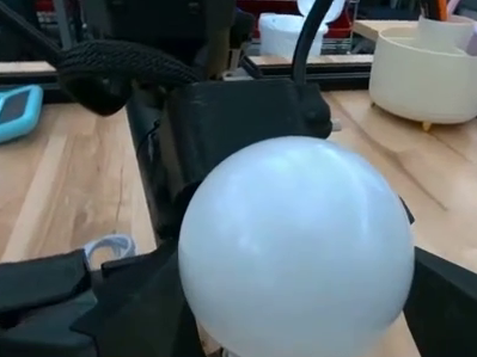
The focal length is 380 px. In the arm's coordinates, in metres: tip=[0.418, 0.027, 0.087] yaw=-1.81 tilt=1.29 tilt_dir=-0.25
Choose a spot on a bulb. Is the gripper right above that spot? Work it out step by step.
Bulb: pixel (295, 247)
Where the gripper would land: (292, 250)
Gap right in the picture ≈ -0.003 m
Gap up in the picture ≈ -0.020 m
Picture right, in the arm's axes = (cos(yaw), sin(yaw)) = (cos(-1.81), sin(-1.81)) = (-0.237, -0.972)
Picture up, in the arm's axes = (-sin(yaw), cos(yaw)) = (0.972, -0.237)
Move = gap right × picture right + gap up × picture up = -0.003 × (-0.237, -0.972) + (-0.020) × (0.972, -0.237) = (-0.019, 0.008) m
Goal = tip + move = (0.418, 0.027) + (-0.019, 0.008) = (0.399, 0.035) m
Distance to move = √((-0.019)² + 0.008²) = 0.021 m
Lined up (within 0.02 m)? 0.021 ≥ 0.02, so no
